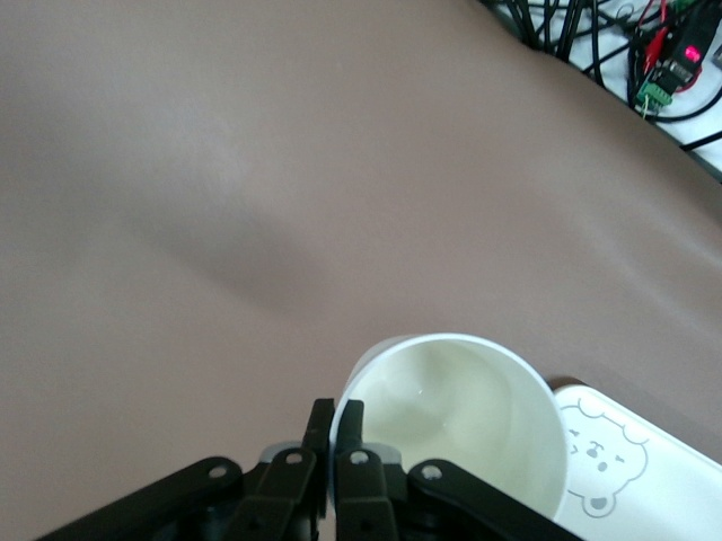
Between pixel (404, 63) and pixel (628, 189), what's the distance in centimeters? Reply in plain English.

22.9 cm or so.

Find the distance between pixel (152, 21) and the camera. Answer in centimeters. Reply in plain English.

About 36.9 cm from the camera.

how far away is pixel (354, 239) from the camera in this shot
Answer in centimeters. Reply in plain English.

Approximately 38.4 cm.

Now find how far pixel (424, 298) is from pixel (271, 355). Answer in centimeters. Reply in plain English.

roughly 14.5 cm

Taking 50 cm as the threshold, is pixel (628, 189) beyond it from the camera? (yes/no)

no

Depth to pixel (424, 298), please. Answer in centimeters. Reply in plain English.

Close to 38.9 cm.

